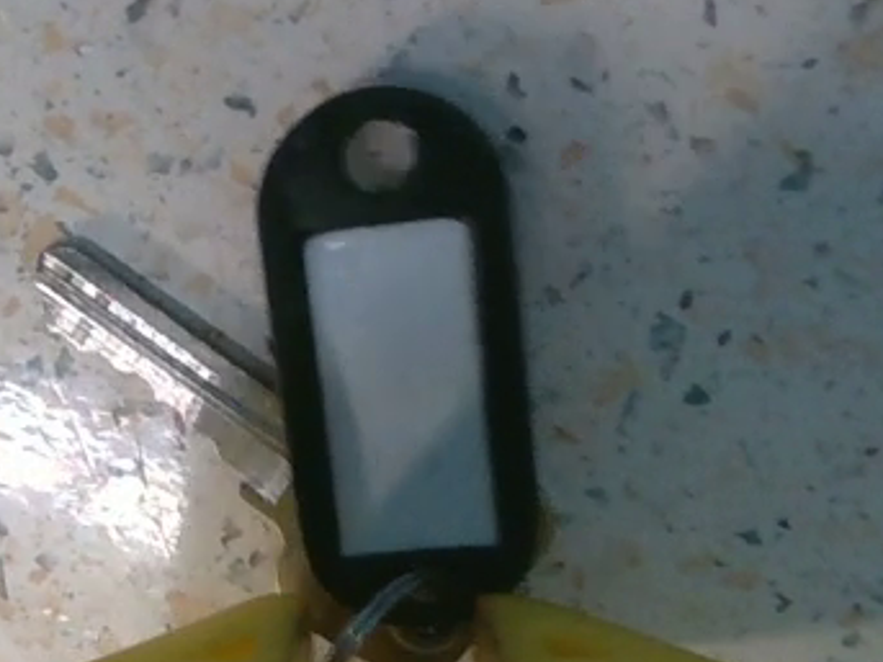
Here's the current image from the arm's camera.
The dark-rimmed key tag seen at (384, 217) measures 0.021 m across.
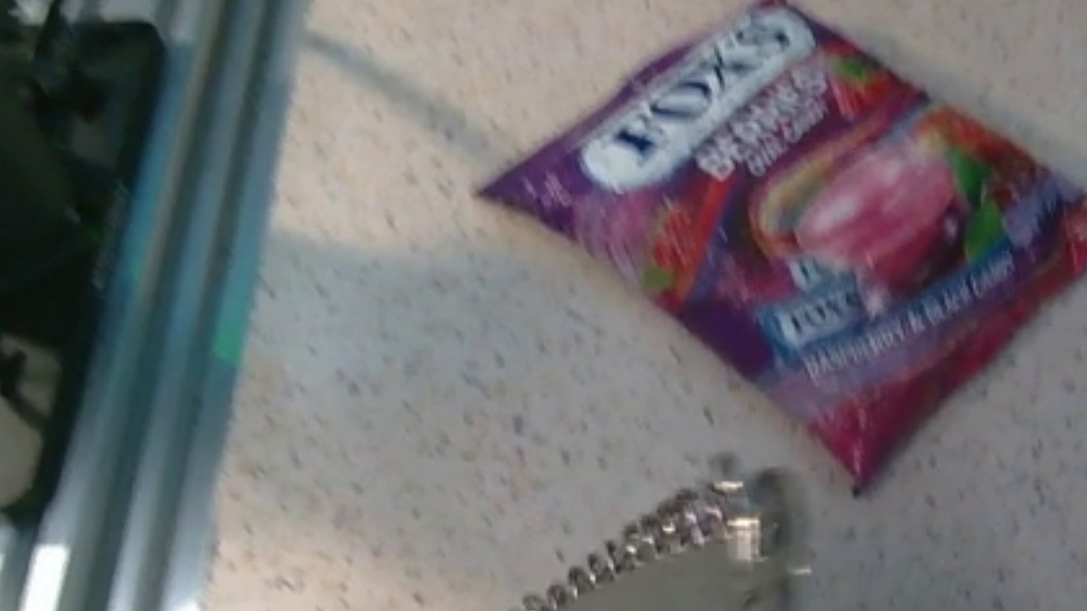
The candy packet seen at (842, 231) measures 0.154 m across.
